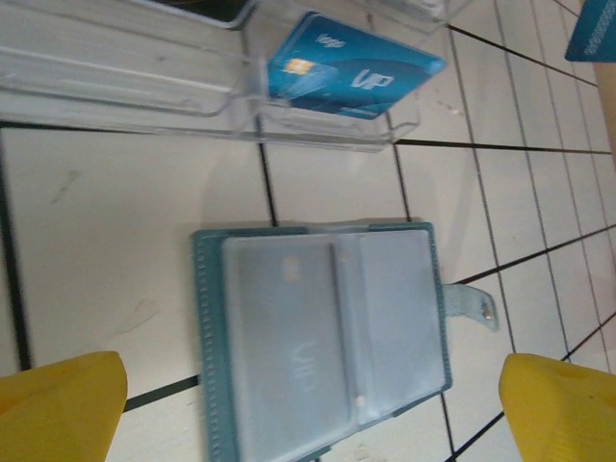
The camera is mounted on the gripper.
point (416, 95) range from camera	26cm
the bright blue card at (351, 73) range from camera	17cm
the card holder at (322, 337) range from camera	17cm
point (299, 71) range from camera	16cm
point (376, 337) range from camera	20cm
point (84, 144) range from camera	13cm
